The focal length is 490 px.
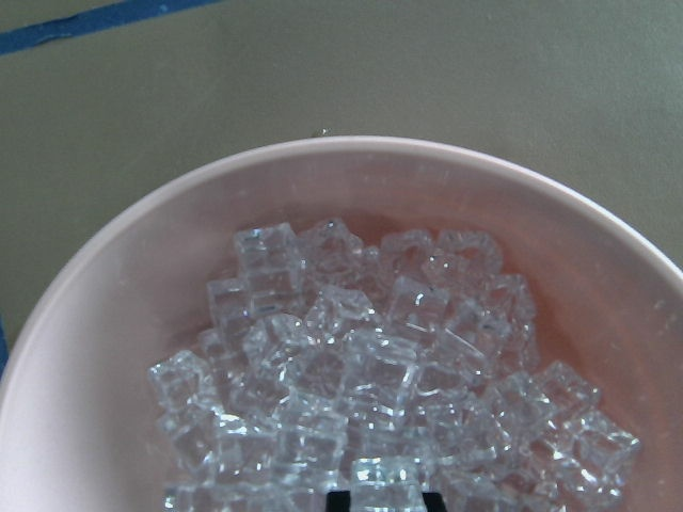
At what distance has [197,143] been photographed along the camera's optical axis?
22.0 cm

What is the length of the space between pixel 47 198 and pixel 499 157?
20.6cm

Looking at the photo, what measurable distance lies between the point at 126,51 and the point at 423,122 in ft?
0.45

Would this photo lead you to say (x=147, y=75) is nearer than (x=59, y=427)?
No

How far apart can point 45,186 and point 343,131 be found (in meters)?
0.14

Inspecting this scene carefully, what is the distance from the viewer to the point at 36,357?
13.3cm

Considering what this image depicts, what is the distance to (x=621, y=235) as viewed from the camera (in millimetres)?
123

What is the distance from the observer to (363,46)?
0.683 ft

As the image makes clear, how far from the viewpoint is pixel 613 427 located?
160mm

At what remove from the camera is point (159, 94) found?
220mm

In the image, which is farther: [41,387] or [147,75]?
[147,75]

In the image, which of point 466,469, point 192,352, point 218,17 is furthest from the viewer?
point 218,17

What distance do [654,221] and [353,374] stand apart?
13.8cm

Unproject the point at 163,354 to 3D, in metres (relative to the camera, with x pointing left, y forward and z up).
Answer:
(0.066, 0.181, -0.037)

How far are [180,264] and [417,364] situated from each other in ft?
0.28

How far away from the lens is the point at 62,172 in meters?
0.23

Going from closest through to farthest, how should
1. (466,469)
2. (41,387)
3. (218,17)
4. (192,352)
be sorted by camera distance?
(41,387), (466,469), (192,352), (218,17)

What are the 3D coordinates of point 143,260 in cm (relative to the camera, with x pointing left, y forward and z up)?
(5.6, 13.9, -0.2)

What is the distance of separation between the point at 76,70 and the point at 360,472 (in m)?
0.21

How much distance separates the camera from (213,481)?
0.557 feet

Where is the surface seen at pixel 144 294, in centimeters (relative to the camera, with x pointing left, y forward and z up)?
(6.3, 15.6, -1.3)

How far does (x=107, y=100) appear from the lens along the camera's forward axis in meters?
0.22

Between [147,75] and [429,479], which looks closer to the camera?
[429,479]
